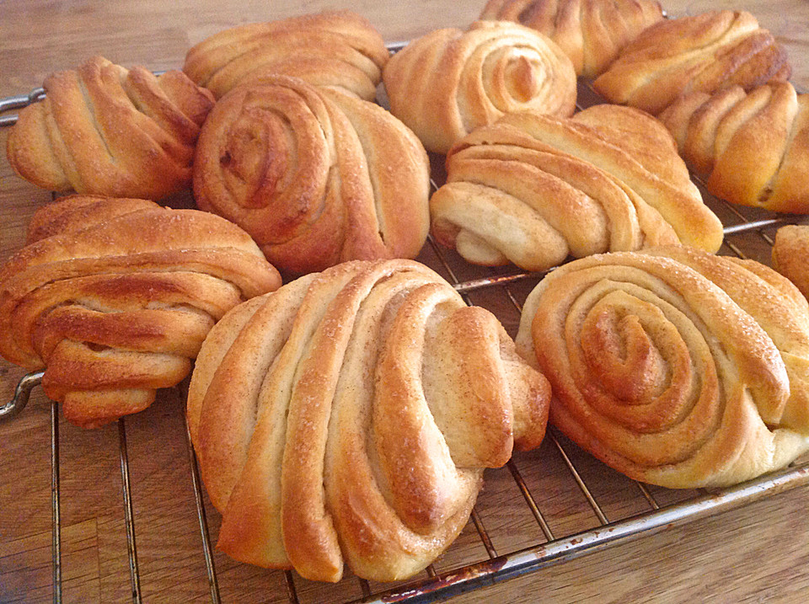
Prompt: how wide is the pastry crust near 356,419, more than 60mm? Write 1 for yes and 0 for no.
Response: 1

